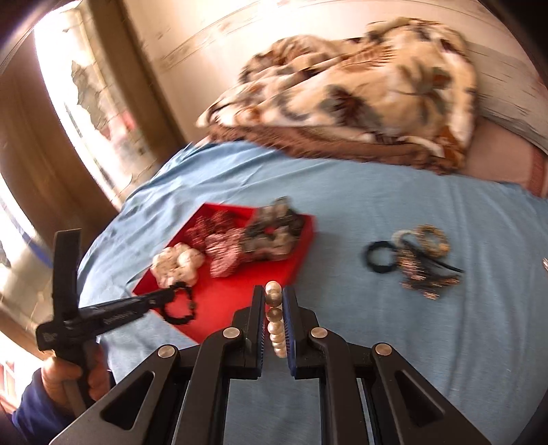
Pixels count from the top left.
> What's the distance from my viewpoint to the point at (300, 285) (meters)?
0.281 metres
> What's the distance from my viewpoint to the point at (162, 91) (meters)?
0.892 metres
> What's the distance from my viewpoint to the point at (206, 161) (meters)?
0.637 metres
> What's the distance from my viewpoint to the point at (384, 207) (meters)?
0.331 metres
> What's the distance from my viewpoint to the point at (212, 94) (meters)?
0.906 metres
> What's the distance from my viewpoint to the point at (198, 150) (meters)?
0.688 metres
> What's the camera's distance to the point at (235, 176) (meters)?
0.534 metres
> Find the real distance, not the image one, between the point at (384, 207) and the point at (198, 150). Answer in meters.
0.641 metres
